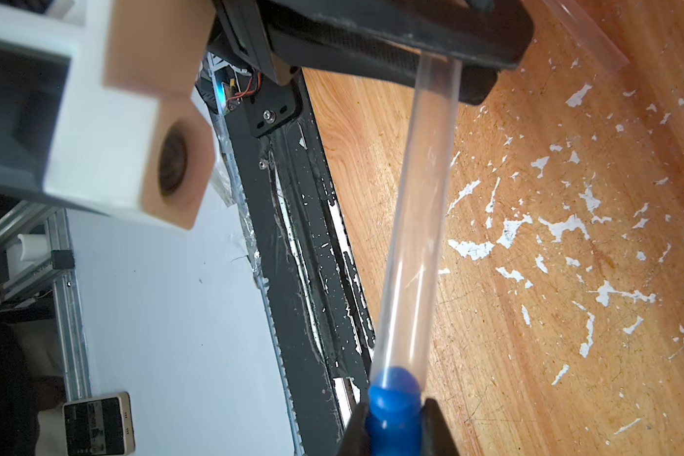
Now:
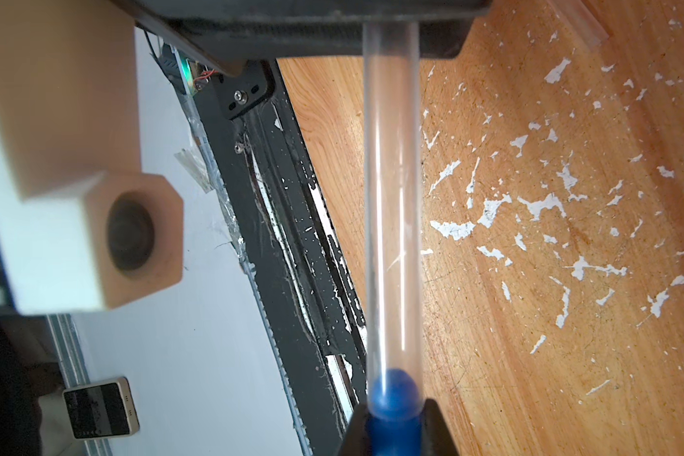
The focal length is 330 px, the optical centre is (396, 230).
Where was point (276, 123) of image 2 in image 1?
[301, 142]
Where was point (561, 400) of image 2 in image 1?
[586, 439]
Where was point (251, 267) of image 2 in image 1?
[265, 282]
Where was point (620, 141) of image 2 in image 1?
[644, 164]
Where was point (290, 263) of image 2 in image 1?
[304, 279]
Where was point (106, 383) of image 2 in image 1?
[108, 397]
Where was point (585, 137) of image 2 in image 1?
[608, 160]
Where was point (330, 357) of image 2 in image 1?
[338, 380]
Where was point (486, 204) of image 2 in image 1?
[506, 224]
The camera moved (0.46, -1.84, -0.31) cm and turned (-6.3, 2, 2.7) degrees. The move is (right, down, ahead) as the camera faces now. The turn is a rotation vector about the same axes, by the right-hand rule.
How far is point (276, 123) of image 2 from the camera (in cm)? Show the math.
Same point in image 1: (301, 142)
Lens distortion: small, but non-square pixels can throw off triangulation
Depth ≈ 34.9 cm
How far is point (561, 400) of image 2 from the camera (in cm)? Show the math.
Same point in image 1: (586, 439)
Lens distortion: small, but non-square pixels can throw off triangulation
Depth ≈ 27.0 cm
